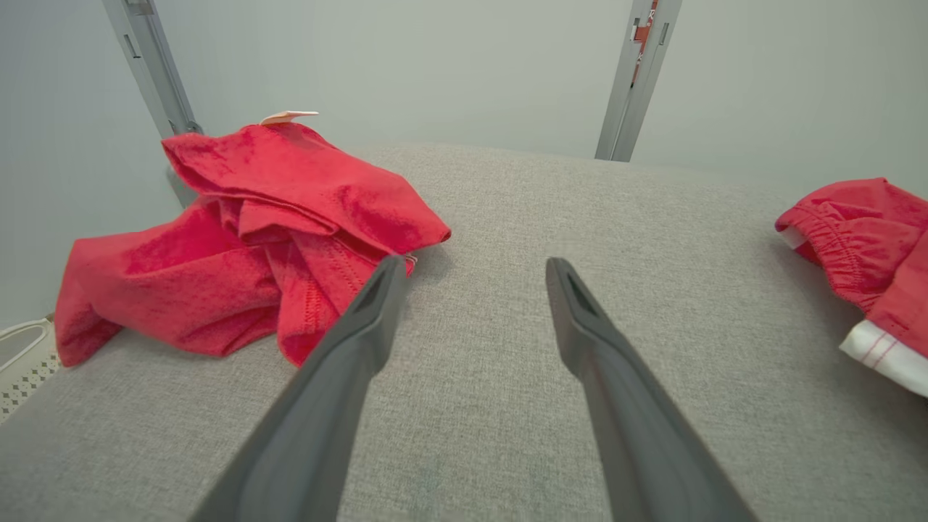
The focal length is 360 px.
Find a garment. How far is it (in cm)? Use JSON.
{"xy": [252, 269], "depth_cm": 18.9}
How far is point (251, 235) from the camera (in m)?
0.181
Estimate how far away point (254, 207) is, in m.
0.180
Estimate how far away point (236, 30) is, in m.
0.718
